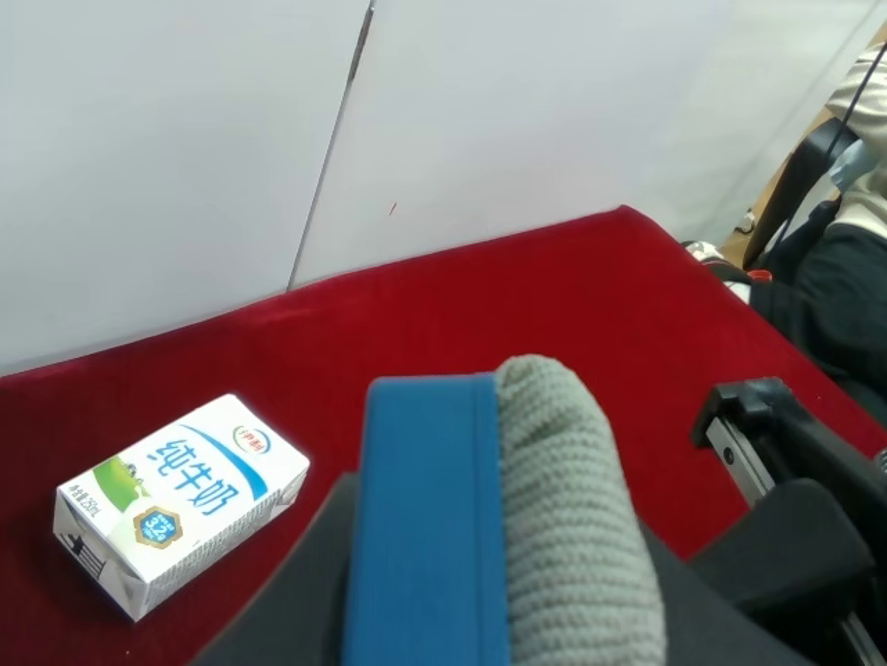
the red cloth camera distance:
74.8 cm
the white printed milk carton est. width:
6.9 cm
depth of the white printed milk carton:
39.2 cm
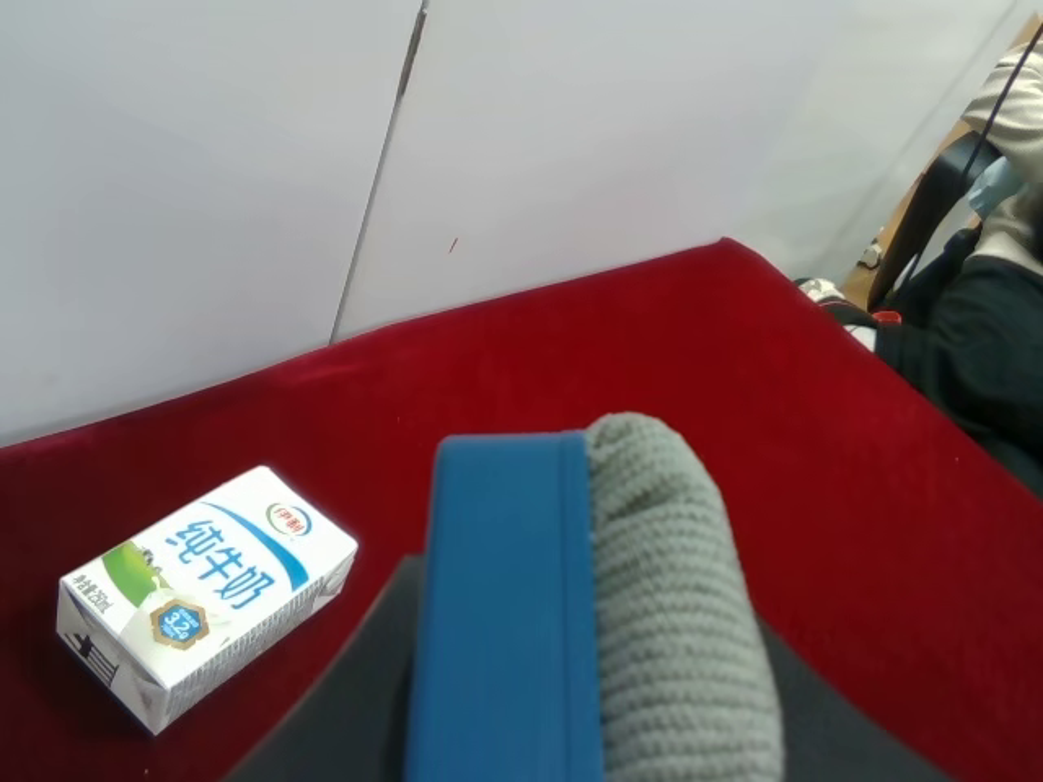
the red cloth camera distance:
65.1 cm
depth of the white printed milk carton:
39.3 cm
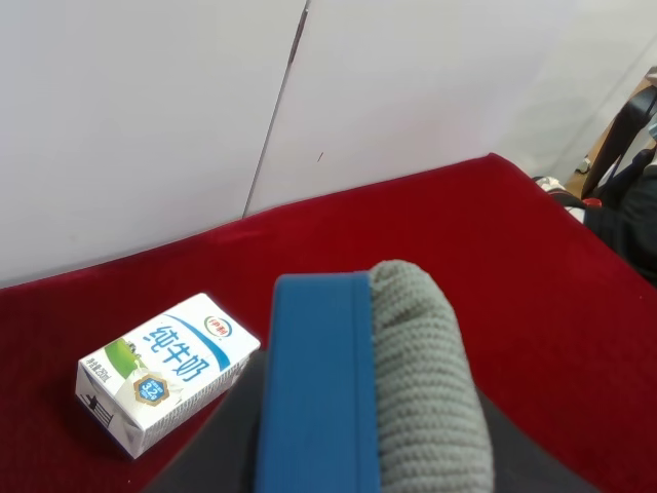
the red cloth camera distance:
65.8 cm
depth of the white printed milk carton:
39.9 cm
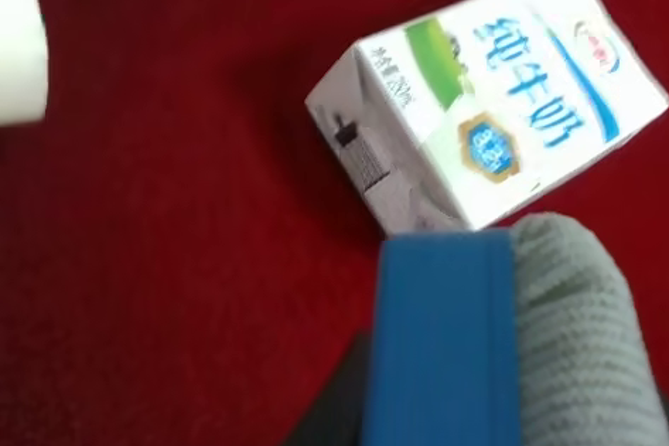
the red cloth camera distance:
23.9 cm
depth of the white printed milk carton:
25.0 cm
